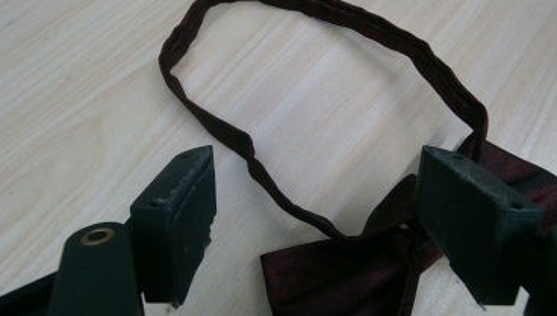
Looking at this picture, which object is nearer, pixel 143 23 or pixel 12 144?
pixel 12 144

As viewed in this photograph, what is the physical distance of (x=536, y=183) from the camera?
118 millimetres

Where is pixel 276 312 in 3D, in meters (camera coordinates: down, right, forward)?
(0.058, -0.001, 0.125)

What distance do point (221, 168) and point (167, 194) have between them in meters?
0.080

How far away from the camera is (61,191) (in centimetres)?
15.0

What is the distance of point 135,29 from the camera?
18.4 cm

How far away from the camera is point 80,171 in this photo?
0.503 ft

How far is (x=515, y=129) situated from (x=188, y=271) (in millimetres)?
158

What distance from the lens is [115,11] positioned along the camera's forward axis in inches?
7.47

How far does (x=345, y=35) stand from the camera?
0.578 feet

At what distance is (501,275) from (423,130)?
0.096 m

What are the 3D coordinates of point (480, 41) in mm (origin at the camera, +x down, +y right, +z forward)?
(-63, 109, 171)

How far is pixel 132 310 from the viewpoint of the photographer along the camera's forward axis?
0.161 feet

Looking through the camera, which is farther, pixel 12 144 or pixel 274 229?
pixel 12 144

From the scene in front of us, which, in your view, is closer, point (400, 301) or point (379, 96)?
point (400, 301)

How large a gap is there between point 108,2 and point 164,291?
188mm

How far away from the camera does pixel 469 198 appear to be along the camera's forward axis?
0.075m

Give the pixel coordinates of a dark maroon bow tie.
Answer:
(345, 280)
